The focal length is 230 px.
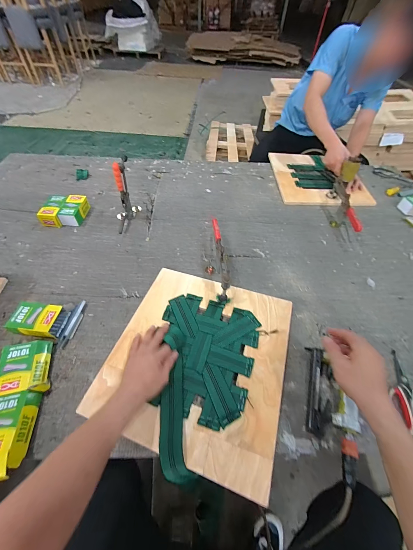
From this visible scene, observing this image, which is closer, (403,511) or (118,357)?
(403,511)

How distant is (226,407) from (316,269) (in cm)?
51.6

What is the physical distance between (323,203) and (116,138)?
7.605 ft

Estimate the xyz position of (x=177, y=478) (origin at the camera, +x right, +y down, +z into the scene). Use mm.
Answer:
(-55, 385, 433)

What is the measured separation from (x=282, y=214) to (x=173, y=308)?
0.61 metres

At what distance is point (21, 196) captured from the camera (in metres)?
0.92

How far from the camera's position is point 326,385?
1.760ft

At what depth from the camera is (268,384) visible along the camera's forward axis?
518 mm

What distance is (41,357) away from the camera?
53.2 cm

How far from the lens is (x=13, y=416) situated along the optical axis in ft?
1.47

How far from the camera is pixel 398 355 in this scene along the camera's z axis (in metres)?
0.59

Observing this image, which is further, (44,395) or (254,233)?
(254,233)

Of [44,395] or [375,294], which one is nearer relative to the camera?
[44,395]

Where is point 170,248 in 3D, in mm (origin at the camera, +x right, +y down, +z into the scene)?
(-125, -90, 792)

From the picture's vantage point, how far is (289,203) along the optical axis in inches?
38.68

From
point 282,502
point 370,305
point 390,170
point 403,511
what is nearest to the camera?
point 403,511

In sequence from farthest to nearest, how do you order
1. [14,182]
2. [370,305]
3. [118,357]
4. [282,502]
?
[14,182] → [282,502] → [370,305] → [118,357]

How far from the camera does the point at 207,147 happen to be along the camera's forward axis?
2237 mm

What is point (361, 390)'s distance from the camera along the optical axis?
376mm

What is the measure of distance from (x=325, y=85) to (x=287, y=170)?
39.4 cm

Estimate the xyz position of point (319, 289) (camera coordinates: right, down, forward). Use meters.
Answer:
(0.349, 0.044, 0.706)

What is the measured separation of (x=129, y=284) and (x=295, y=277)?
0.52m

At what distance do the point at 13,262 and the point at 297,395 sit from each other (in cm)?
89.4
